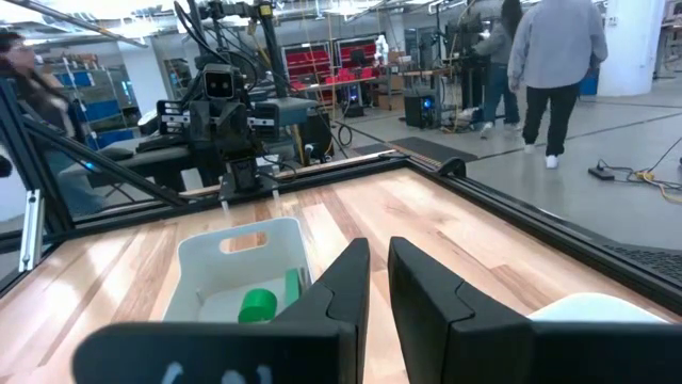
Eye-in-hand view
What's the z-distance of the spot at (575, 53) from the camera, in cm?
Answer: 256.1cm
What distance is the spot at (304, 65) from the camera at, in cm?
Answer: 431.1cm
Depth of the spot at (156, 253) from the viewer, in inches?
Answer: 22.0in
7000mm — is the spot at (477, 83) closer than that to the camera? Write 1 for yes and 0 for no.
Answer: 1
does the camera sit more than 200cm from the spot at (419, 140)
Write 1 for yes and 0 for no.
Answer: 1
